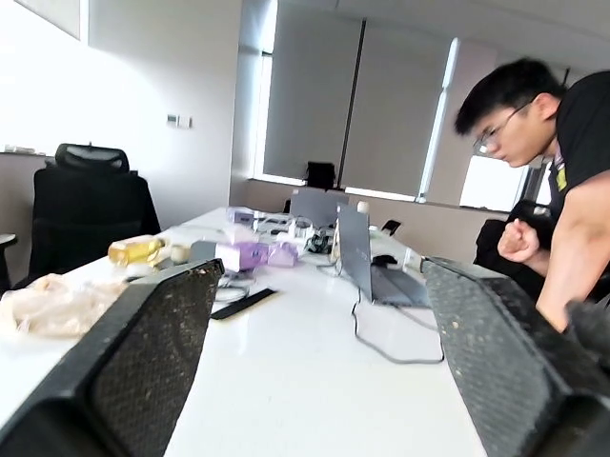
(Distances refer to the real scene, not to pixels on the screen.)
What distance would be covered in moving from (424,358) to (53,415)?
56.8 cm

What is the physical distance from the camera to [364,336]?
573 millimetres

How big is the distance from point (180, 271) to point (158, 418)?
0.034 metres

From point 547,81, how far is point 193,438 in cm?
101.9

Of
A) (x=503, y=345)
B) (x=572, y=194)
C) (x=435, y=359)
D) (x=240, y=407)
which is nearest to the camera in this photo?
(x=503, y=345)

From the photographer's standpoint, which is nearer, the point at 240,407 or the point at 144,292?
the point at 144,292

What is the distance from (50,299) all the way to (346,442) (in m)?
0.495

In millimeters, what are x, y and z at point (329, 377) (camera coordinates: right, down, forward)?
(23, 198, 439)

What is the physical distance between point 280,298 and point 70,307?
381 millimetres

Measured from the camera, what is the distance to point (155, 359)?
63 millimetres

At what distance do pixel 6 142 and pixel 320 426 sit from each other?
198.0cm

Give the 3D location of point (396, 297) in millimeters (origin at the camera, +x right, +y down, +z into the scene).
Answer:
(217, 135, 769)

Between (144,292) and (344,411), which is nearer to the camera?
(144,292)

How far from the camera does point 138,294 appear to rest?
0.065 meters

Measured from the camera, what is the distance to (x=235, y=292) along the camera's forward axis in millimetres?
670

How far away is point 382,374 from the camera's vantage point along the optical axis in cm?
46.6

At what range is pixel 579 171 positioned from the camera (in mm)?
643

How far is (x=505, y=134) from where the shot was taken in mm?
763

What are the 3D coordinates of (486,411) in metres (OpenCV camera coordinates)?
(0.038, 0.036, 0.064)

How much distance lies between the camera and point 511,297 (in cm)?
6.3

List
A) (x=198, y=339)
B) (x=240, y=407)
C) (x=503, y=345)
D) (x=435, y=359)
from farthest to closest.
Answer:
(x=435, y=359)
(x=240, y=407)
(x=198, y=339)
(x=503, y=345)

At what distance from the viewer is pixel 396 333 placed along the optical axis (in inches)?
23.65

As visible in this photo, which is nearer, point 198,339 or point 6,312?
point 198,339
